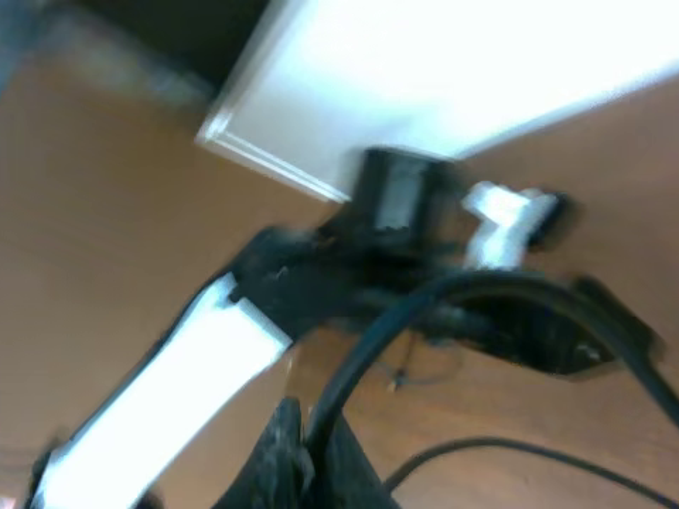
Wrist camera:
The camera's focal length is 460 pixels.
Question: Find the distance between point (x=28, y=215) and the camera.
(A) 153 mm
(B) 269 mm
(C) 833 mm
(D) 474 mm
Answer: (C) 833 mm

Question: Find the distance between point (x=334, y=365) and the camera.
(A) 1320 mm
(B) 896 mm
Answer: (B) 896 mm

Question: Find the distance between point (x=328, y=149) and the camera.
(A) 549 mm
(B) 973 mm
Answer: (B) 973 mm

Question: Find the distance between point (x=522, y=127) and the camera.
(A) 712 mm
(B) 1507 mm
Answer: (A) 712 mm

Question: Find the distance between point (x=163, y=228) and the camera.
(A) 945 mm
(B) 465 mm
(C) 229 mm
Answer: (A) 945 mm

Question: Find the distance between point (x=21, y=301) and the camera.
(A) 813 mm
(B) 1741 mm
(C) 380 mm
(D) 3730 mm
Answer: (A) 813 mm

